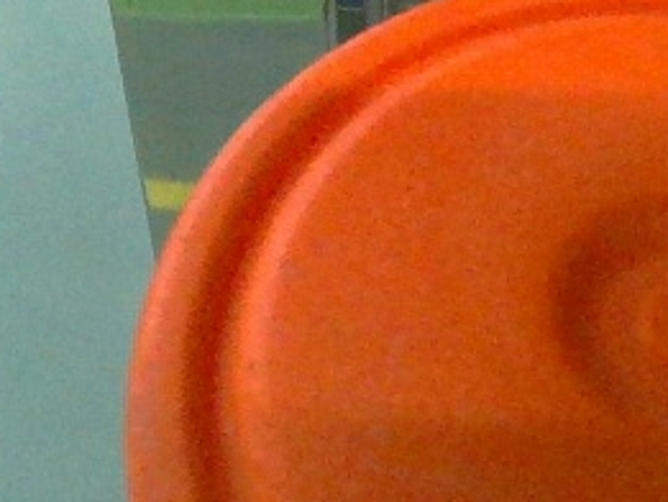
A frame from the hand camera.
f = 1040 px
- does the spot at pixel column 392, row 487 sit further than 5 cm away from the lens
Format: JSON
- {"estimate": true}
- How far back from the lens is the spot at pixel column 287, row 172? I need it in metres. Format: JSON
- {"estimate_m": 0.080}
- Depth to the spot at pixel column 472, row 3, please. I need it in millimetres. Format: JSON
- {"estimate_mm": 77}
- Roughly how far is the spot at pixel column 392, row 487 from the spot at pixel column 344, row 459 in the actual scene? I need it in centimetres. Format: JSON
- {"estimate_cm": 0.4}
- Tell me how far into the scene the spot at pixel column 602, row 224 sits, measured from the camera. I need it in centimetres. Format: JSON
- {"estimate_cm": 7.6}
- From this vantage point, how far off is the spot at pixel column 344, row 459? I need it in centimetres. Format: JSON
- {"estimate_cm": 7.2}
